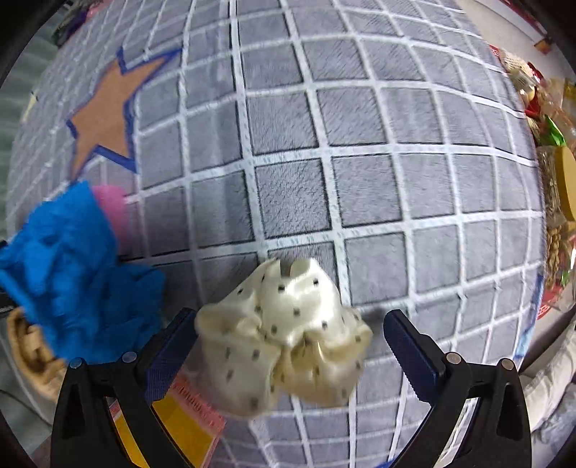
camera to pixel (430,209) distance pls
A) 0.06m B) 0.18m C) 0.10m
Answer: C) 0.10m
Identify whichever of pixel (375,405) and pixel (350,343) lies farther from the camera.
A) pixel (375,405) B) pixel (350,343)
Answer: A) pixel (375,405)
Estimate the true distance between pixel (113,336) and pixel (350,343).
A) 0.03m B) 0.08m C) 0.13m D) 0.05m
Answer: C) 0.13m
How far away from the viewer does pixel (424,255) sit?
A) 0.07m B) 0.11m C) 0.03m D) 0.04m
Answer: B) 0.11m
depth of pixel (131,343)
A) 0.03m B) 0.10m C) 0.05m
Answer: B) 0.10m
Tell me the distance from the camera to pixel (113,336).
A) 0.02m B) 0.09m C) 0.04m D) 0.20m
Answer: B) 0.09m
